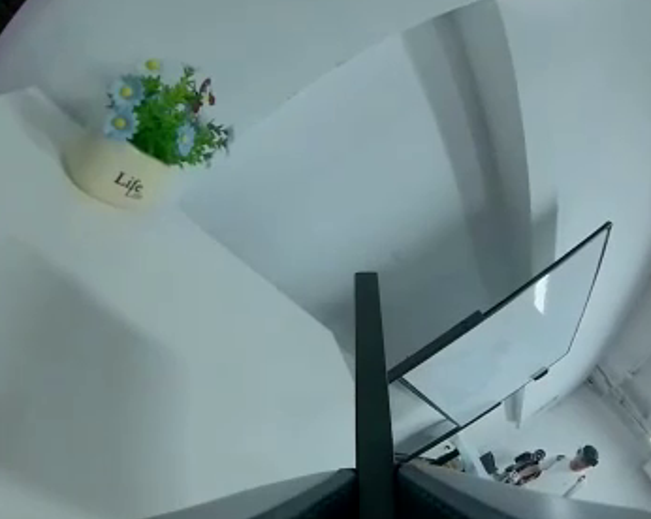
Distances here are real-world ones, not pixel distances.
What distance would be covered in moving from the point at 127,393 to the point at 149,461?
0.056 metres

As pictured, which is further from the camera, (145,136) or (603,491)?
(603,491)

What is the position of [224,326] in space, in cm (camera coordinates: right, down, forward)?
(-13.8, 8.6, 37.5)

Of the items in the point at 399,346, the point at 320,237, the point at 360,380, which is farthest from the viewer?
the point at 399,346

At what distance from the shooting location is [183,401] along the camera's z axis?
8.97 inches

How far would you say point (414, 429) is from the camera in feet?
6.432

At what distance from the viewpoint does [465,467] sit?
158.5 cm

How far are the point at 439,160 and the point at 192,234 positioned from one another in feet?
2.185

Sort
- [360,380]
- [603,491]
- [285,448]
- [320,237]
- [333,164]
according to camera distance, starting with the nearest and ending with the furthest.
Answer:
[360,380] < [285,448] < [333,164] < [320,237] < [603,491]

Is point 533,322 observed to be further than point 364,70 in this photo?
Yes

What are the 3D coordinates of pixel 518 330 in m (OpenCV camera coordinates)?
(0.709, 0.233, 0.878)

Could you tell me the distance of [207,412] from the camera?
24.0 cm

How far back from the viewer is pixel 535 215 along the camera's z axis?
31.00 inches

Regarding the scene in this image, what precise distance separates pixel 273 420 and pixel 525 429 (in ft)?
15.877

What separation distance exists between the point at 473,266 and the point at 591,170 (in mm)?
579

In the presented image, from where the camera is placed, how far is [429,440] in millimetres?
2133

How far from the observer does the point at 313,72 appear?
43.8 centimetres

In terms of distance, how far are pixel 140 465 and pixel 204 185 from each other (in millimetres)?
607

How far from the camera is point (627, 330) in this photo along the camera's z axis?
2.086 metres

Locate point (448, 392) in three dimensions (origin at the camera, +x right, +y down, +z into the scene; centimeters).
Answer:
(50.3, 53.2, 100.0)

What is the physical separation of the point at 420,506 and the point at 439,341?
0.770 meters

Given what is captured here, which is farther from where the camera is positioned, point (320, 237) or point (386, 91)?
point (320, 237)

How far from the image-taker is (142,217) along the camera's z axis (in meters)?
0.376
